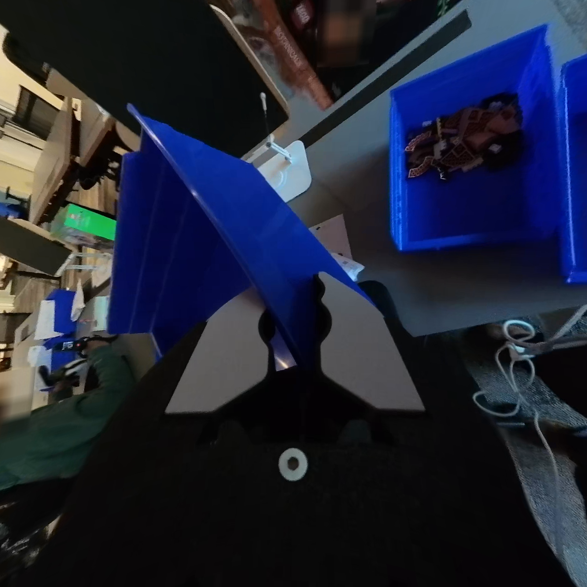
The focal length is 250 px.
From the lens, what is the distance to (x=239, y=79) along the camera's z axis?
456mm

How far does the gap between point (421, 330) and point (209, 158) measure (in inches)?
18.61

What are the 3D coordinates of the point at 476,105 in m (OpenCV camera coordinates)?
(0.343, -0.352, 0.461)

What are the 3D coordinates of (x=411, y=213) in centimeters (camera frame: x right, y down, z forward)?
(24.3, -16.6, 50.8)

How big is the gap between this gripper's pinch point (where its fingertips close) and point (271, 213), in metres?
0.055

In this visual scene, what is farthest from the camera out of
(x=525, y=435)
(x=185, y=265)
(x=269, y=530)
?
(x=525, y=435)

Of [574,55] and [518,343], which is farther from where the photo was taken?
[518,343]

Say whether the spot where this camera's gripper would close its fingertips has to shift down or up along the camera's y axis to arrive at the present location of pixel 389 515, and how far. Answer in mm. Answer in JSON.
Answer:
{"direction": "down", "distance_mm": 47}

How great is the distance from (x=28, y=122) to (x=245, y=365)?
12.955 feet

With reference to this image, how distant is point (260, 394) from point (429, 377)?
0.049 metres

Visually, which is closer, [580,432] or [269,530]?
[269,530]

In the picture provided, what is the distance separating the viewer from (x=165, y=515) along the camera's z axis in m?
0.043

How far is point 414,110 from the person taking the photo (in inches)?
18.95

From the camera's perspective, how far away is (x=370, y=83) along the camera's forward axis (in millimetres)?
605

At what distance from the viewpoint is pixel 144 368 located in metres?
1.003

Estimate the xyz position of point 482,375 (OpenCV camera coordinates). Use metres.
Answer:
(0.729, 0.315, 0.948)

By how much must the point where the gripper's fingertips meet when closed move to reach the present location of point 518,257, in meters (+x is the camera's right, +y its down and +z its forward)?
(0.379, -0.051, 0.270)

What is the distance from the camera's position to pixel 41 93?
393.2 centimetres

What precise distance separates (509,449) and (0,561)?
5.351 m

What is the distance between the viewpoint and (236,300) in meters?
0.106

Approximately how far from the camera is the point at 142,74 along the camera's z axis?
1.449 ft

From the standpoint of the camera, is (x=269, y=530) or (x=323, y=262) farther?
(x=323, y=262)

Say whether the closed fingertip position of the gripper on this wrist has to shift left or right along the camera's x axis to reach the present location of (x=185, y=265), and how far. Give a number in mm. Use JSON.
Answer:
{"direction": "left", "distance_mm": 124}

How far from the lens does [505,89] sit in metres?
0.432

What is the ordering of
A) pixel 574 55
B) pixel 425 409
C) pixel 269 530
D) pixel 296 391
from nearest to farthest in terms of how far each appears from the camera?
pixel 269 530
pixel 425 409
pixel 296 391
pixel 574 55

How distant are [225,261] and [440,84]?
0.494m

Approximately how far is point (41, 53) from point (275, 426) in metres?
0.689
